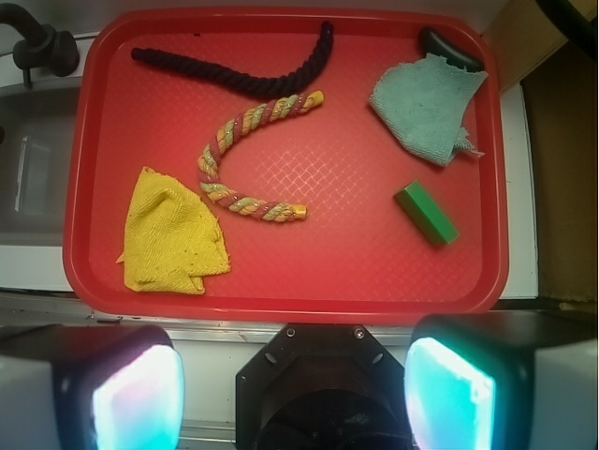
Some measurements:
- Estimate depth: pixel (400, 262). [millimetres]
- Its depth is about 282 millimetres.
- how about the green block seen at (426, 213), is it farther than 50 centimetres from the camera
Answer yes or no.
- no
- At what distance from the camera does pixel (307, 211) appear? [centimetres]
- I'd estimate 28.9 centimetres.
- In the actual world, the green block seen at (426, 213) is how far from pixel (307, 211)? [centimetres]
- Approximately 10.3 centimetres.
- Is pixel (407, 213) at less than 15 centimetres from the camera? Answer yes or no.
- no
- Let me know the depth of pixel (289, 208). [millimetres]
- I'd say 277 millimetres.
